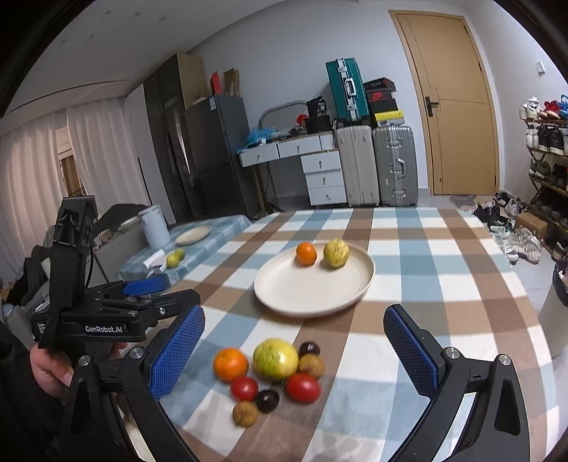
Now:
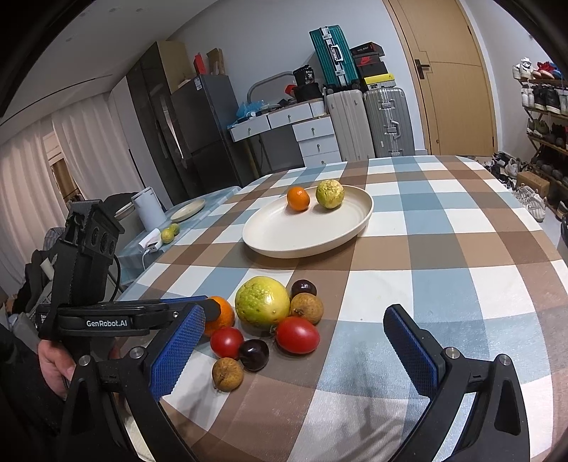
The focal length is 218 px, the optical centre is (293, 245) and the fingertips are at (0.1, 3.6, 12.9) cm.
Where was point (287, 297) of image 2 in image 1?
[297, 359]
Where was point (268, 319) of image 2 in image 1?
[281, 376]
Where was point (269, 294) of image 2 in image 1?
[283, 356]
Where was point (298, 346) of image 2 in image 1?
[303, 396]
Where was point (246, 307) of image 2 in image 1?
[265, 365]
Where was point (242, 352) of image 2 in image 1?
[258, 397]
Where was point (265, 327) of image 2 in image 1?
[277, 380]
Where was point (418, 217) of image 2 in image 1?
[413, 282]
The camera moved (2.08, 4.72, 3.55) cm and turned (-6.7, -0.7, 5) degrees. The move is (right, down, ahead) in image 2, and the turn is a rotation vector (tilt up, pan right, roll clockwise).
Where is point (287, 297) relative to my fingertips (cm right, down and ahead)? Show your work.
Same point in image 1: (297, 359)
Lens distortion: too large to triangulate
Depth ~ 18.2 cm
Right of the camera ~ -0.6 cm
Down from the camera ~ 4.5 cm
Offset = (right, down, depth) - fingertips = (-0.6, 4.5, 18.2) - (0.1, 3.6, 12.9) = (-0.7, 0.9, 5.3) cm
Is that point where the fingertips would close? no
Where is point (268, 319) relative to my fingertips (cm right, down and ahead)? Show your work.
Same point in image 1: (281, 376)
Lens distortion: large, but it has little effect on this depth
Corrected for the turn = (281, 376) rotated by (6.7, 0.7, -5) degrees = (294, 344)
Shift in x = 294 - 268 = 26 px
Pixels from centre = 294 - 293 = 1 px
Depth = (focal length * move right - pixels from centre * move ahead) / shift = (218 * 2.08 - 1 * 3.55) / 26 = (453.44 - 3.55) / 26 = 449.89 / 26 = 17.3 cm
Right of the camera ~ -2.1 cm
Down from the camera ~ 6.1 cm
Offset = (right, down, depth) - fingertips = (-2.1, 6.1, 17.3) - (0.1, 3.6, 12.9) = (-2.2, 2.5, 4.4) cm
Is that point where the fingertips would close? no
